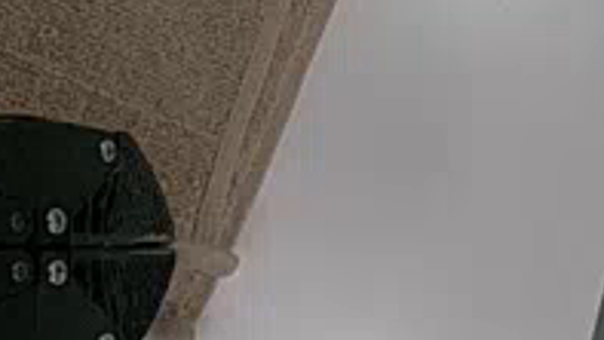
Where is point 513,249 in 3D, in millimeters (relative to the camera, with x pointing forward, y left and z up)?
(321, -106, -40)

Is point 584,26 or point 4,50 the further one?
point 584,26

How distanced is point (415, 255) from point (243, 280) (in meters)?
0.08

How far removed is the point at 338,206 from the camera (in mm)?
276

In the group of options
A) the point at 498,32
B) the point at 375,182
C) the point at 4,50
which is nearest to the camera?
the point at 4,50

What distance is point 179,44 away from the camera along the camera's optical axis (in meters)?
0.24

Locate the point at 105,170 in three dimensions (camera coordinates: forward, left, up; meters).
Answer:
(0.178, 0.049, -0.001)

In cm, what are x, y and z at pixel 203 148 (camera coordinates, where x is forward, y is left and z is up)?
(24.2, 3.3, 0.7)

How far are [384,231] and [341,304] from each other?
37 millimetres

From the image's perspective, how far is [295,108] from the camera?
26.7cm

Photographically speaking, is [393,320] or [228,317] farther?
[393,320]

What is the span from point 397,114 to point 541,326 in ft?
0.47

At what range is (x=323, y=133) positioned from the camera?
27.2 cm

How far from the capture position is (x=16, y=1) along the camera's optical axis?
216 millimetres

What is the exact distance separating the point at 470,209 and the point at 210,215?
0.13 meters

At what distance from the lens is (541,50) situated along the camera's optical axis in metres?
0.33

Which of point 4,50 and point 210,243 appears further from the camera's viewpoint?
point 210,243

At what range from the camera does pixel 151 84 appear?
234 millimetres

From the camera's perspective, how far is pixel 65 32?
22.2 centimetres

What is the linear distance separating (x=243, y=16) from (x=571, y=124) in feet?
0.61

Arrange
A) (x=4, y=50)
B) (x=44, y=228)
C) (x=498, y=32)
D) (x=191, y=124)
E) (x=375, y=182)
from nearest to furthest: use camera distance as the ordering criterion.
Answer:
(x=44, y=228) → (x=4, y=50) → (x=191, y=124) → (x=375, y=182) → (x=498, y=32)

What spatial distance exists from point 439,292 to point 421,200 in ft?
0.15

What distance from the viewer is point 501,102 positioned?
0.32m
